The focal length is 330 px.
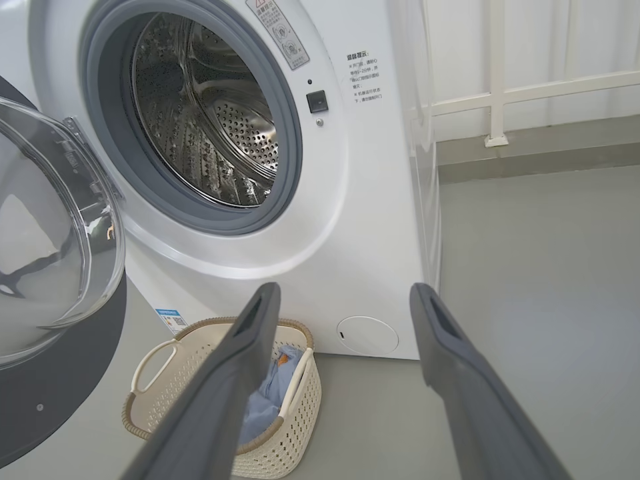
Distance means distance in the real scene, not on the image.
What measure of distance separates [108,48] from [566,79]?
43.92 inches

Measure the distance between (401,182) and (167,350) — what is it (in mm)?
491

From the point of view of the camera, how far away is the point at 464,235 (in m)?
0.834

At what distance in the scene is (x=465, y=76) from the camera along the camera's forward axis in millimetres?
963

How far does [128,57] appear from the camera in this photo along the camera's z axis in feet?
1.471

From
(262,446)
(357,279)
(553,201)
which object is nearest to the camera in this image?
(262,446)

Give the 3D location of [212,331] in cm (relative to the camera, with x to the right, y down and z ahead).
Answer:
(-19.9, 17.1, 62.4)

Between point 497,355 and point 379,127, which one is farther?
point 497,355

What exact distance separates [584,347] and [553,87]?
30.86 inches

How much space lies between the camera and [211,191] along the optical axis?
0.560 meters

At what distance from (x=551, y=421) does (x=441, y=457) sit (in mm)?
160

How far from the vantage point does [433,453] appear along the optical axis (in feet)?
1.448

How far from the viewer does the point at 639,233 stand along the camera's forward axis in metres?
0.670

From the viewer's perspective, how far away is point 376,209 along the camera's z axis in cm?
39.7

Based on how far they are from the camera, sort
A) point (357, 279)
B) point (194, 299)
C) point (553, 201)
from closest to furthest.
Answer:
point (357, 279), point (194, 299), point (553, 201)

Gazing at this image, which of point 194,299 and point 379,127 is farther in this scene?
point 194,299

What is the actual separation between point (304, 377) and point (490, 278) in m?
0.455

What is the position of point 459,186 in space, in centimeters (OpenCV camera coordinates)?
(45.4, -17.5, 105.7)

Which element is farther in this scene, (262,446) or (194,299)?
(194,299)

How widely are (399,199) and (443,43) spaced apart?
806 mm

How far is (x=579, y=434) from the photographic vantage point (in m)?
0.405

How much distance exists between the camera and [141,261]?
622mm

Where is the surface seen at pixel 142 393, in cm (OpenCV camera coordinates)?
(-27.9, 24.3, 52.8)
